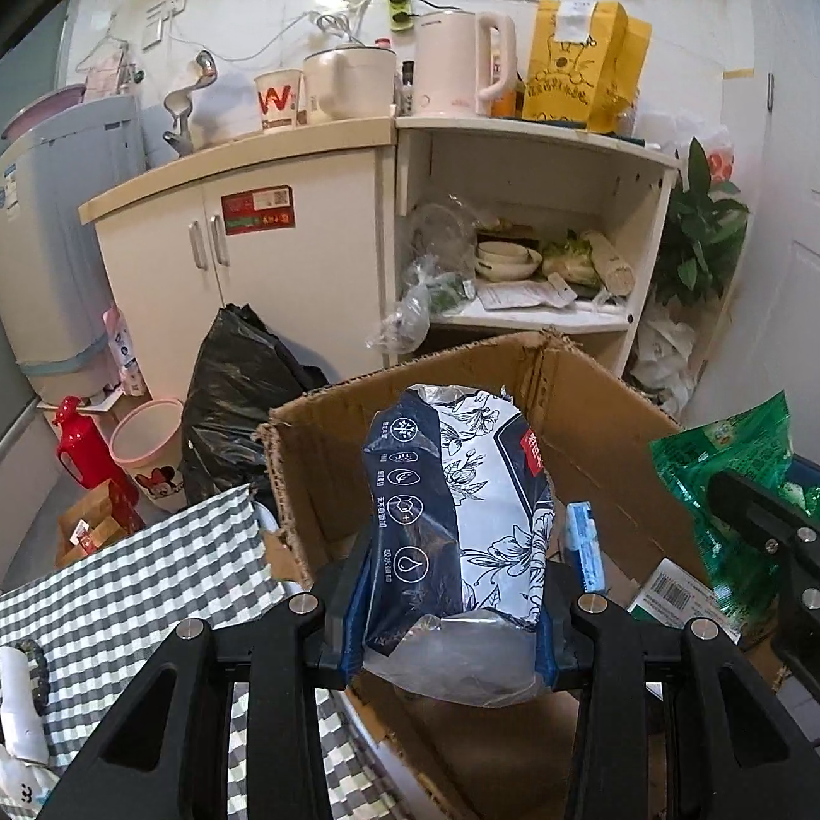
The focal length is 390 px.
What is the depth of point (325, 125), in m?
0.43
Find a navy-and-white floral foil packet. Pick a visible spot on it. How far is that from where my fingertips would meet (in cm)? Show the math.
Where the fingertips would meet: pixel (444, 534), depth ≈ 13.1 cm
Navy-and-white floral foil packet: pixel (458, 479), depth ≈ 11.4 cm
Forward = object depth - fingertip depth = 11.4 - 13.1 = -1.7 cm
Right of the fingertips ≈ 0.4 cm
Down from the fingertips ≈ -2.1 cm
Straight-line distance = √(forward² + right² + down²) = √((-1.7)² + 0.4² + (-2.1)²) = 2.7 cm
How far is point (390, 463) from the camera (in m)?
0.12
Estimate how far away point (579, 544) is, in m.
0.26
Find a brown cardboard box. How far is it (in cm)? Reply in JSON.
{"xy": [493, 764], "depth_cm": 18.6}
